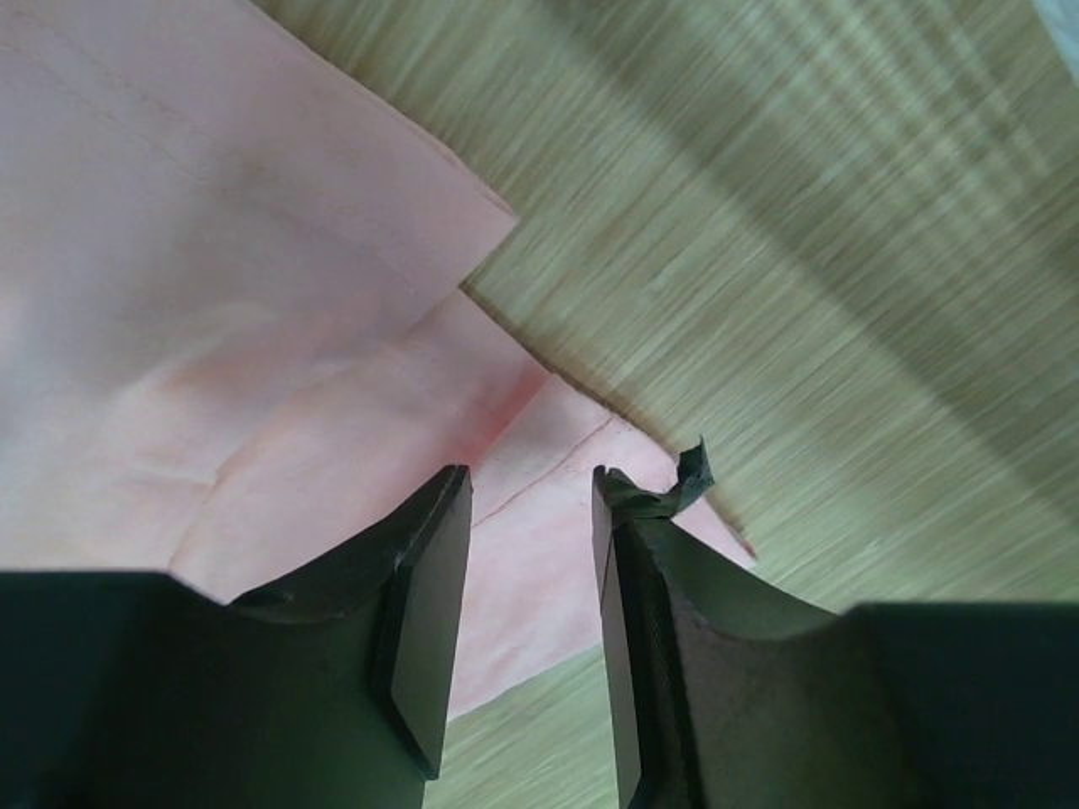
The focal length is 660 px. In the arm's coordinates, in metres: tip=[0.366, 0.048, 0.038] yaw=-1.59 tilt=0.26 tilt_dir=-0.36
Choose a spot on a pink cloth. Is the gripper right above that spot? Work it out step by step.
Pink cloth: at (245, 349)
Where the gripper would land: (522, 412)
Gap right in the picture ≈ -0.063 m
Gap up in the picture ≈ 0.024 m
Picture right, in the arm's axes = (cos(yaw), sin(yaw)) = (cos(-1.59), sin(-1.59)) = (-0.019, -1.000)
Picture up, in the arm's axes = (-sin(yaw), cos(yaw)) = (1.000, -0.019)
Move = gap right · picture right + gap up · picture up = -0.063 · (-0.019, -1.000) + 0.024 · (1.000, -0.019) = (0.025, 0.063) m
New position = tip + move = (0.366, 0.048) + (0.025, 0.063) = (0.391, 0.111) m
Length of the move = √(0.025² + 0.063²) = 0.068 m
Lined up (within 0.02 m)? 0.068 ≥ 0.02, so no
